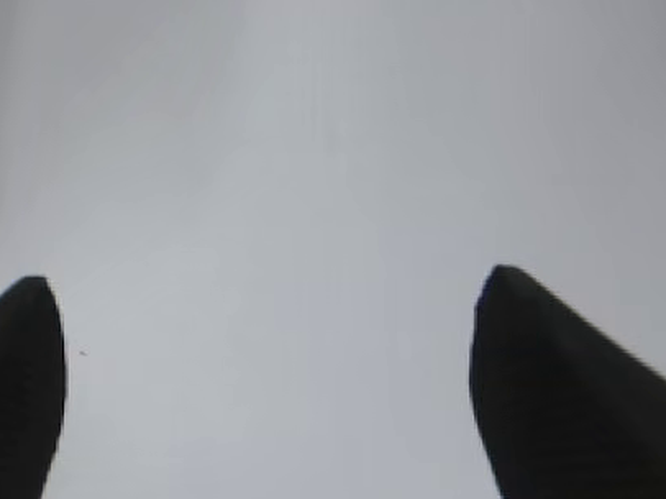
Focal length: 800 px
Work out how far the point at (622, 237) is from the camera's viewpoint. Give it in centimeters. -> 28.2 centimeters
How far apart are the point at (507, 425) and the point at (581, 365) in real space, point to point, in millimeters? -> 21 millimeters
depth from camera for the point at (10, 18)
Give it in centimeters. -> 26.5 centimeters
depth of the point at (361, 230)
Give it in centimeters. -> 28.1 centimeters
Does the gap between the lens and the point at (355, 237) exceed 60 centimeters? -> no
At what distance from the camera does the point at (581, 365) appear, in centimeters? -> 9.4 centimeters
